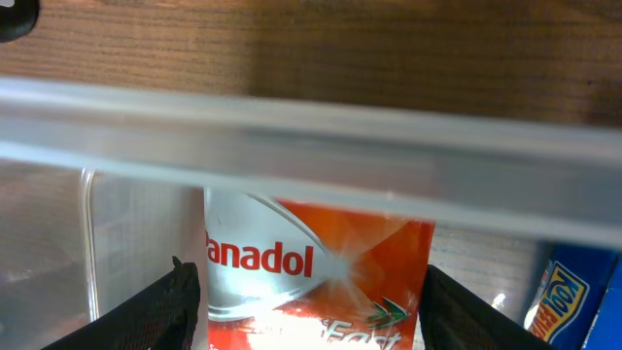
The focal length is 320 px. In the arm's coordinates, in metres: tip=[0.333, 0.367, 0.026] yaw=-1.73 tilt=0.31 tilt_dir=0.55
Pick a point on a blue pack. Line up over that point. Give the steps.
Blue pack: at (579, 266)
Going straight down, the gripper lands at: (307, 289)
Error right in the image: about 0.079 m
Error up in the image: about 0.008 m
Image right, in the arm's axes = (cos(yaw), sin(yaw)) = (cos(-1.73), sin(-1.73)) = (-0.159, -0.987)
Image up, in the arm's axes = (-sin(yaw), cos(yaw)) = (0.987, -0.159)
Move = error right * image right + error up * image up = 0.079 * (-0.159, -0.987) + 0.008 * (0.987, -0.159) = (-0.005, -0.079) m
New position = tip + move = (0.333, 0.367) + (-0.005, -0.079) = (0.328, 0.288) m
Length of the move = sqrt((-0.005)^2 + (-0.079)^2) = 0.079 m
Already lined up (within 0.02 m)? 0.079 >= 0.02, so no
